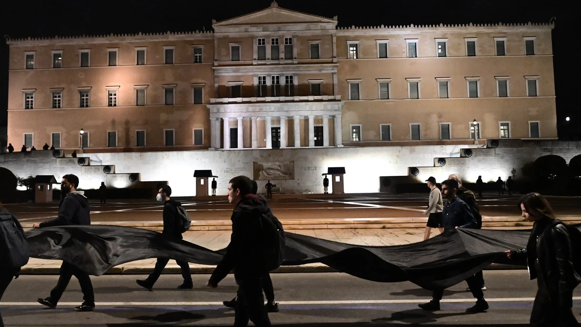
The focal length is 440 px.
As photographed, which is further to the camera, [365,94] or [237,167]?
[365,94]

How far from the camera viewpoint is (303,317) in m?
5.77

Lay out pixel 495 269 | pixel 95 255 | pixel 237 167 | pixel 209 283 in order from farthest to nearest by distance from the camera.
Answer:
1. pixel 237 167
2. pixel 495 269
3. pixel 95 255
4. pixel 209 283

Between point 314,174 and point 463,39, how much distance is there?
22.8m

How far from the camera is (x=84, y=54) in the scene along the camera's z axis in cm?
4688

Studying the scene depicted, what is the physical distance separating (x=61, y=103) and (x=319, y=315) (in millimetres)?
48726

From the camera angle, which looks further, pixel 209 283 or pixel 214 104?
pixel 214 104

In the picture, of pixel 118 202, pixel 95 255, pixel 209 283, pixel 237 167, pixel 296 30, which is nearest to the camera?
pixel 209 283

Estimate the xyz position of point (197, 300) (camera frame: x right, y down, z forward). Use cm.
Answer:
(-142, 209, 670)

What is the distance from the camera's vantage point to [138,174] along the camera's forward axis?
36135mm

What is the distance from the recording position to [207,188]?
34322 mm

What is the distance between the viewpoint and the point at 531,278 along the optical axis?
4.69m

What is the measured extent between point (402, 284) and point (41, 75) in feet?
164

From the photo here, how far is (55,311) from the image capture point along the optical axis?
6.07 metres

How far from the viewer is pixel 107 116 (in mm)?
46324

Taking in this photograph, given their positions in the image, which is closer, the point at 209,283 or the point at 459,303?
the point at 209,283

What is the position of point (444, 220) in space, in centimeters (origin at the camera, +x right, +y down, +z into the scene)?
(250, 92, 722)

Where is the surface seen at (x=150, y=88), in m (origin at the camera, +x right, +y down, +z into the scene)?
(-14.96, -8.04, 46.46)

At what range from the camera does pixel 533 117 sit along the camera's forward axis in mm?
46213

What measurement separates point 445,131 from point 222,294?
43.1 m

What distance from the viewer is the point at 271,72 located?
45.7 m

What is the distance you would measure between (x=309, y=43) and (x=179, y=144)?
56.9 feet

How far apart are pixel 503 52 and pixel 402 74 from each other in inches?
421
